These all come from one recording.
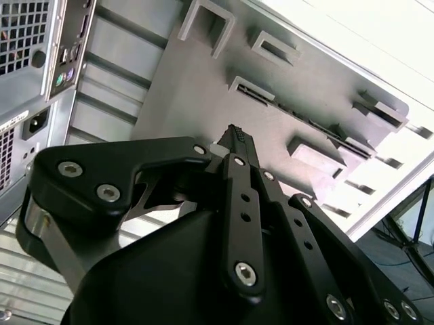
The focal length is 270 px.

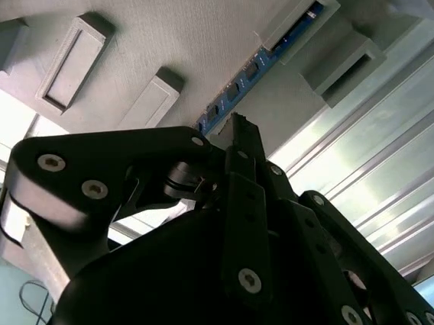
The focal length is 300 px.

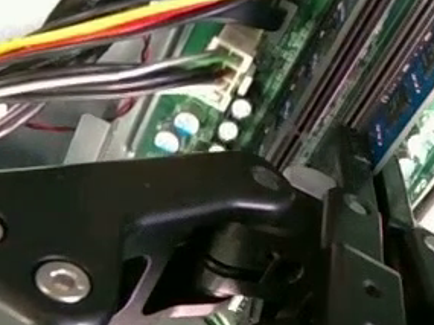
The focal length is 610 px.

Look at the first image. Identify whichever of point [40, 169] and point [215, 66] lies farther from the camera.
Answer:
It's point [215, 66].
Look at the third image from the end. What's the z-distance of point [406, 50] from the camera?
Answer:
About 22 cm.
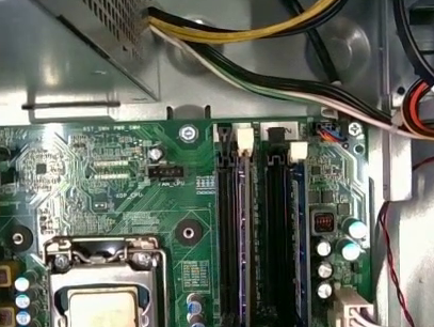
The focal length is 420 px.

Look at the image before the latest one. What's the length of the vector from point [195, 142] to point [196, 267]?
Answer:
Around 9 cm.
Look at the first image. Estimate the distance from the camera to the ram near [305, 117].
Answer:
It's 24 cm away.
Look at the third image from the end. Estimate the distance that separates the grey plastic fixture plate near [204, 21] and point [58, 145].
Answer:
11 cm or so.
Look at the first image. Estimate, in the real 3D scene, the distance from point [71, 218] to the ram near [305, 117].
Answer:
21 cm or so.
